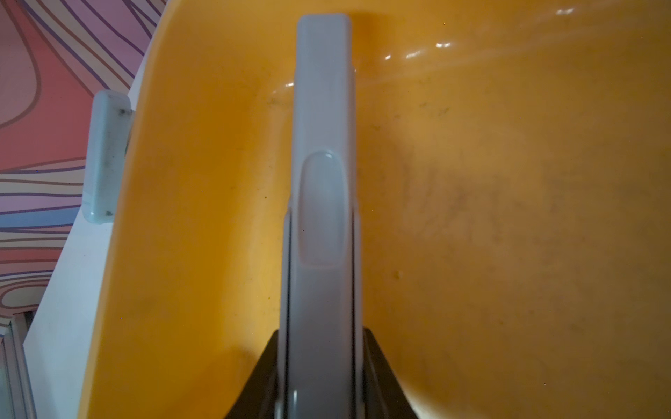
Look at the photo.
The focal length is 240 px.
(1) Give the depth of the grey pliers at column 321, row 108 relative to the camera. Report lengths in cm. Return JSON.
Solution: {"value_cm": 9.8}
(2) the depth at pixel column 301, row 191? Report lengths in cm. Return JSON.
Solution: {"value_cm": 9.2}
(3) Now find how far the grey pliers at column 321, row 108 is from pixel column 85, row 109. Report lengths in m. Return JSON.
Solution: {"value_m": 0.371}
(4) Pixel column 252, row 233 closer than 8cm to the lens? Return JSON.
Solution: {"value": false}
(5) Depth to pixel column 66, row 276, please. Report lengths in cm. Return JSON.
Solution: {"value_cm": 28.3}
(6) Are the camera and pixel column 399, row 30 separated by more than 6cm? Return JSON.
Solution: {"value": true}
